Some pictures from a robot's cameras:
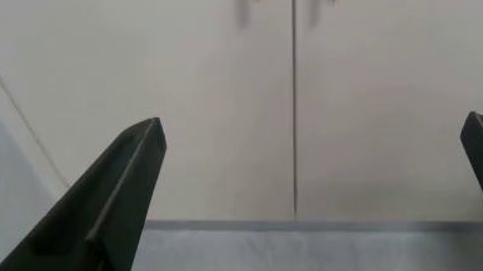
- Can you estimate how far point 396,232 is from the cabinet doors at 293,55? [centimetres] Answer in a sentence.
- distance from the cabinet doors at 293,55 to point 396,232 is roughly 47.6 centimeters
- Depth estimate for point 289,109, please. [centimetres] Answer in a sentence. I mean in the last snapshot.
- Relative to the camera, point 289,109 sits at a depth of 51.2 centimeters.
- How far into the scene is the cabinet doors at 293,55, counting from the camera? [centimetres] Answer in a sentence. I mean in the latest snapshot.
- The cabinet doors at 293,55 are at a depth of 45.7 centimeters.
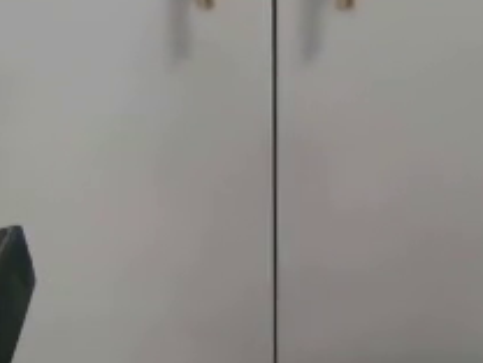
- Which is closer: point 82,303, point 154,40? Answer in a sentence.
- For point 82,303 versus point 154,40, closer to the camera is point 154,40.
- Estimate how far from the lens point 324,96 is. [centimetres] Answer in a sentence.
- Point 324,96 has a depth from the camera of 46.2 centimeters.
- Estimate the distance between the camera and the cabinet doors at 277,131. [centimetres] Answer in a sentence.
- The distance from the camera to the cabinet doors at 277,131 is 47.7 centimeters.
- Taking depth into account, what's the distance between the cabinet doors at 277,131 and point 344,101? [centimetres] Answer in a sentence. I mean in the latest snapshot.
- The 3D distance between the cabinet doors at 277,131 and point 344,101 comes to 4.5 centimeters.
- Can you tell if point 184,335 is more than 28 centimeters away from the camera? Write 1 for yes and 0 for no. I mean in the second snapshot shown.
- 1
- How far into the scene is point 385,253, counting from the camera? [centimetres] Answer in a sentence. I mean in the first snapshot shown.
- Along the camera's viewing axis, point 385,253 is 72.9 centimeters out.
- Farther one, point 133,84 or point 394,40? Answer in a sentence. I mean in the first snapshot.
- Of point 133,84 and point 394,40, the more distant from the viewpoint is point 133,84.
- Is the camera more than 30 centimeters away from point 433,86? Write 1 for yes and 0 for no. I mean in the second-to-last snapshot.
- 1
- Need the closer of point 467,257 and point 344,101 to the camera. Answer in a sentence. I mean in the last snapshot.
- Between point 467,257 and point 344,101, the one closer to the camera is point 344,101.
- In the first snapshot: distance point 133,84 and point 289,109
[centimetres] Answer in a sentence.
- As the crow flies, point 133,84 to point 289,109 is 19.2 centimeters.
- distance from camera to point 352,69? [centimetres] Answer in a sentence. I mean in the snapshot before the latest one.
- The scene depth at point 352,69 is 46.5 centimeters.
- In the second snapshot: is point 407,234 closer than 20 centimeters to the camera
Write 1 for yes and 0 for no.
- 0
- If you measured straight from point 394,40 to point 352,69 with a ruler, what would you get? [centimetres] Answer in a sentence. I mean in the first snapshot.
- Measured in 3D, the distance from point 394,40 to point 352,69 is 5.7 centimeters.
